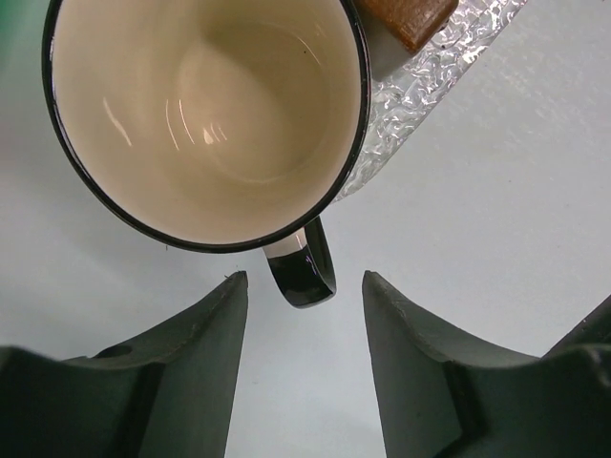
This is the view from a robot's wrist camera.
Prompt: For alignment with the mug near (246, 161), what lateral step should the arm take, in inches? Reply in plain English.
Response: 1 inch left to line up with the mug.

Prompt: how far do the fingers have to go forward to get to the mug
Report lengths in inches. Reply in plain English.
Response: Approx. 2 inches.

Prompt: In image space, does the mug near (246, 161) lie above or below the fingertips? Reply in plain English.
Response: The mug near (246, 161) appears above the fingertips in the 2D image.

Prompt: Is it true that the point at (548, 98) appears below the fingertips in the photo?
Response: No.

